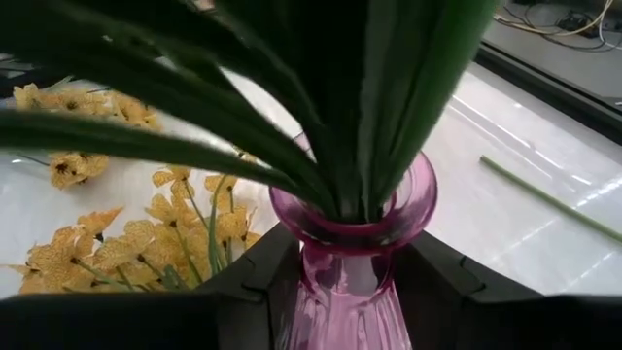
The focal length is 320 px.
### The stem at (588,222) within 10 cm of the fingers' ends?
No.

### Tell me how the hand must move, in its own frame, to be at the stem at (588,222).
Right by 165 mm, then down by 42 mm, then forward by 82 mm.

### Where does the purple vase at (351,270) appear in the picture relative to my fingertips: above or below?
Below.

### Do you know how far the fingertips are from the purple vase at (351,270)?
~26 mm.

